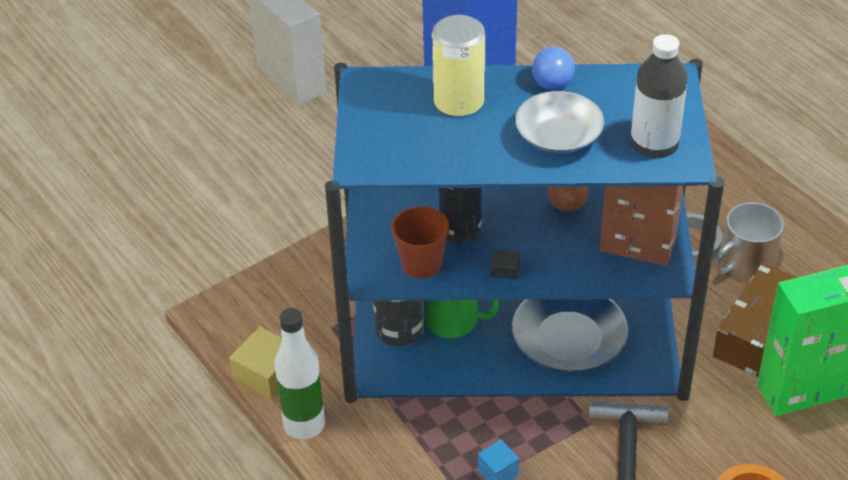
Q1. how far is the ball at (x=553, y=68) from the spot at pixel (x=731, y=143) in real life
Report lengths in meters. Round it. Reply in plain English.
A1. That's roughly 0.7 m.

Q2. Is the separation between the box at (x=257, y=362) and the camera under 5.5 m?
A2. yes

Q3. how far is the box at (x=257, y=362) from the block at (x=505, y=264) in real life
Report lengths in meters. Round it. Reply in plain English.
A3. It comes to 0.4 m.

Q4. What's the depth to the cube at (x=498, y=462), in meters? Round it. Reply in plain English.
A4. It's roughly 2.1 m from the lens.

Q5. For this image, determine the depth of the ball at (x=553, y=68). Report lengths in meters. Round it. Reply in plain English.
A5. It's about 2.0 m away.

